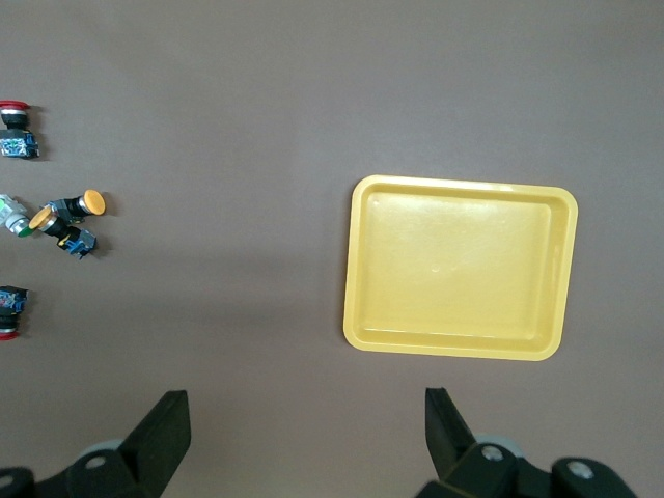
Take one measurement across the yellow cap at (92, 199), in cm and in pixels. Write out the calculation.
Physical size ≈ 3.8 cm
Edge pixels: (88, 190), (100, 214)
Size in the image = √((100 − 88)² + (214 − 190)²) = 27 px
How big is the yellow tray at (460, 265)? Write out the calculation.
Physical size ≈ 33.2 cm
Edge pixels: (347, 261), (569, 275)
Size in the image = √((569 − 347)² + (275 − 261)²) = 222 px
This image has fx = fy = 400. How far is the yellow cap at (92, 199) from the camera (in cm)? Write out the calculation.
Depth = focal length × physical size ÷ size in the image = 400 × 3.8 ÷ 27 = 56.3 cm
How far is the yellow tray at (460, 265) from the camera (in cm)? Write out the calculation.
Depth = focal length × physical size ÷ size in the image = 400 × 33.2 ÷ 222 = 59.8 cm
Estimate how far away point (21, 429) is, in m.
0.654
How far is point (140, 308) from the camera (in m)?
0.630
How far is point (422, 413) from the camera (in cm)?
64.7
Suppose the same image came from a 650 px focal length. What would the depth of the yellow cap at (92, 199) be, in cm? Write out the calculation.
Depth = focal length × physical size ÷ size in the image = 650 × 3.8 ÷ 27 = 91.5 cm
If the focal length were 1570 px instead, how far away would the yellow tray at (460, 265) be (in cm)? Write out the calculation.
Depth = focal length × physical size ÷ size in the image = 1570 × 33.2 ÷ 222 = 234.8 cm
